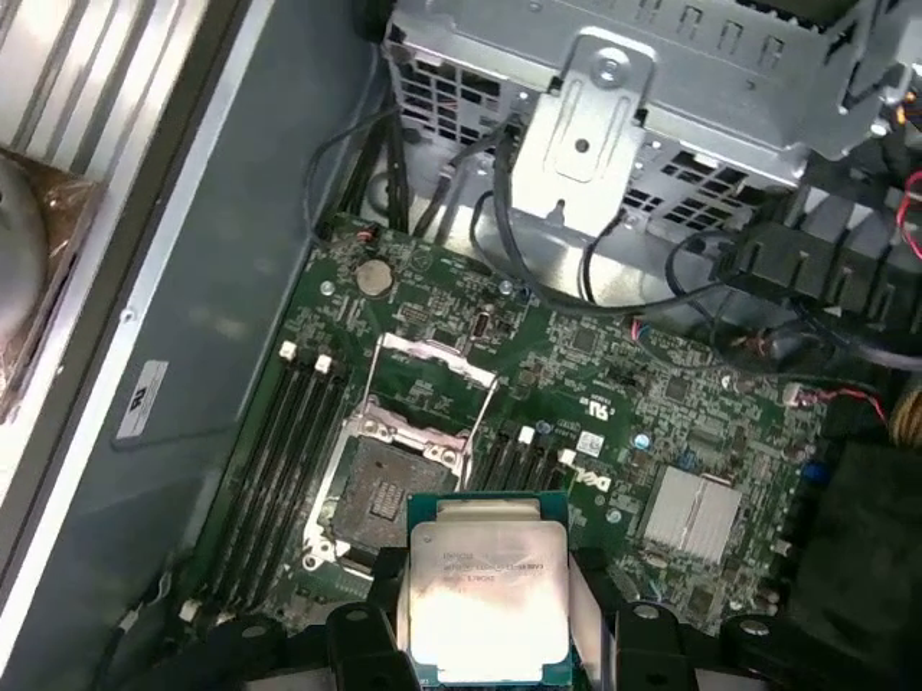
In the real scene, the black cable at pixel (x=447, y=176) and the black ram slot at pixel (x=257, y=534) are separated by 0.23 meters, point to point.
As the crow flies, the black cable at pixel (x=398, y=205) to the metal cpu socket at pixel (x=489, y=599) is 0.24 meters.
